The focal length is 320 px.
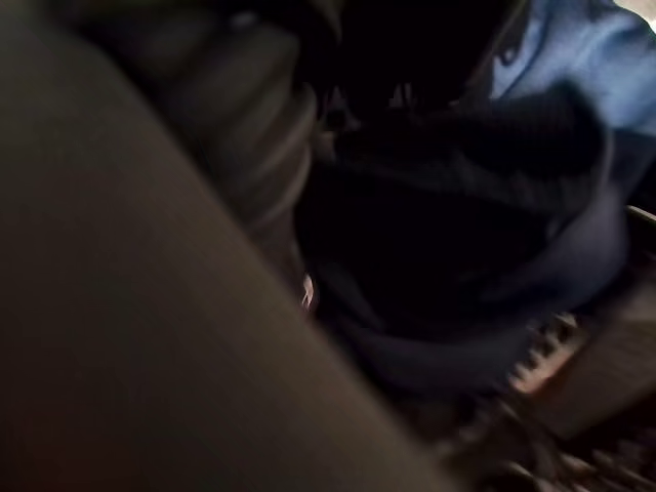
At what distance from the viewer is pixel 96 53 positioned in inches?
2.66

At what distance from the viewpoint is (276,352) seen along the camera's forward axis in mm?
69

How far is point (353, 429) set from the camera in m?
0.067

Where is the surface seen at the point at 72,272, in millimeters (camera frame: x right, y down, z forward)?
(-47, 2, 63)

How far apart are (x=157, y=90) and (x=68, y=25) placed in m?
0.039

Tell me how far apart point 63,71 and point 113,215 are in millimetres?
36

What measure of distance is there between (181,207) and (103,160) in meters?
0.019

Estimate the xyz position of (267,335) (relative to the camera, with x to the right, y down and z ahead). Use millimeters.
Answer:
(-10, 16, 70)

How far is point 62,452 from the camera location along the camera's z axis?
53 millimetres

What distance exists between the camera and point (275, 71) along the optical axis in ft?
0.214

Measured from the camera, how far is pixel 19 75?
0.068m

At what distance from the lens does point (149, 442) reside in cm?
5.7

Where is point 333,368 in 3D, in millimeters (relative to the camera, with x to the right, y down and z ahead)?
(5, 24, 72)

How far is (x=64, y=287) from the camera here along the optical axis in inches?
2.44

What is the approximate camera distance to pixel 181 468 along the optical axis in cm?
5.7

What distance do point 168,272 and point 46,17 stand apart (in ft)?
0.215

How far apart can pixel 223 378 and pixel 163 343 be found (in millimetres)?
14

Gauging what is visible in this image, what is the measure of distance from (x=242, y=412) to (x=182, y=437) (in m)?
0.011
